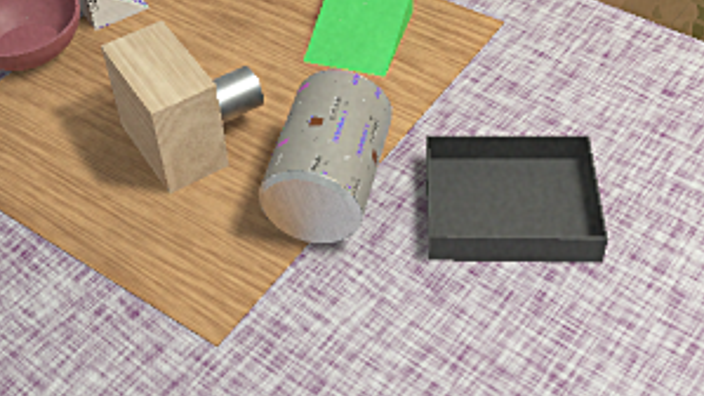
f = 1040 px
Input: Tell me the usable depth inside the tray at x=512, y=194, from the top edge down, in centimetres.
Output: 2.5 centimeters
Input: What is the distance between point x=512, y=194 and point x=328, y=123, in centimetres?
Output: 15.1 centimeters
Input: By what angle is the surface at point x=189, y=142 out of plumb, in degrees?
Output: 0 degrees
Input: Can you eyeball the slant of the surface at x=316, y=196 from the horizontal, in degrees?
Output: 89 degrees
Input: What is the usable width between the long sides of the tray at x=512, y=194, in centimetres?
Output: 9.3 centimeters
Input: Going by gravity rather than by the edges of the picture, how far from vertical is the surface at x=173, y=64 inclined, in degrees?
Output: 90 degrees
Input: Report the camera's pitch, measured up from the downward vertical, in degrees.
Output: 41 degrees
